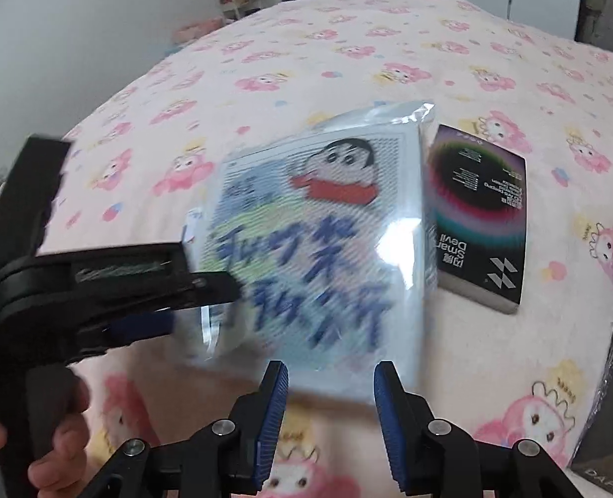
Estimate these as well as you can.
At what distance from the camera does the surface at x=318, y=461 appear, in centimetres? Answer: 15.4
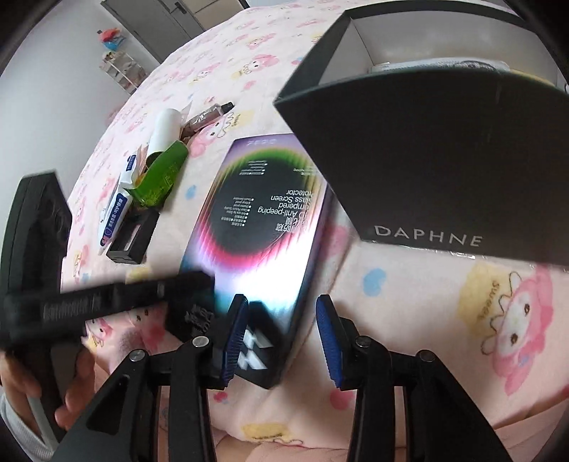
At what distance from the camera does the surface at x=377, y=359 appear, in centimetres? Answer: 6.5
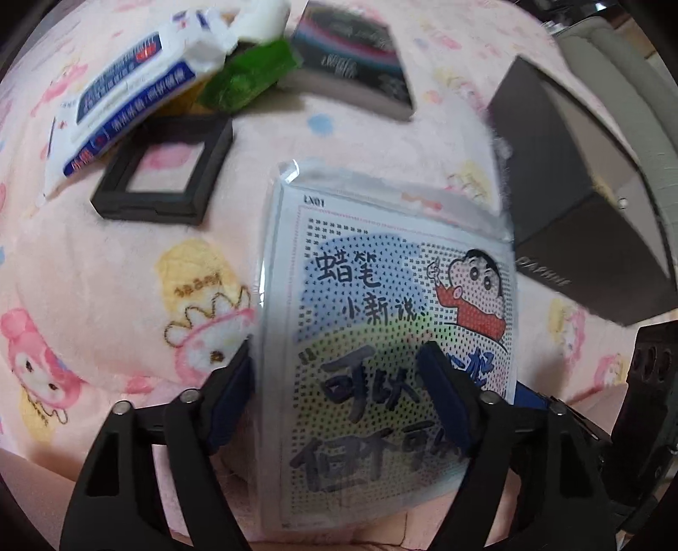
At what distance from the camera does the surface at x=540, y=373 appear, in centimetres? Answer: 16.9
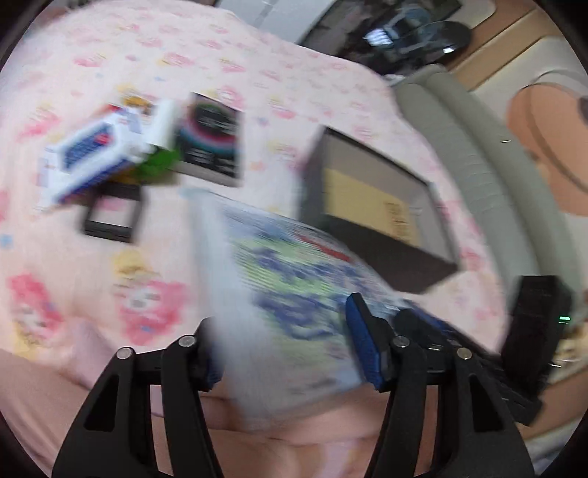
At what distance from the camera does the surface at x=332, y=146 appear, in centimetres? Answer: 42.6
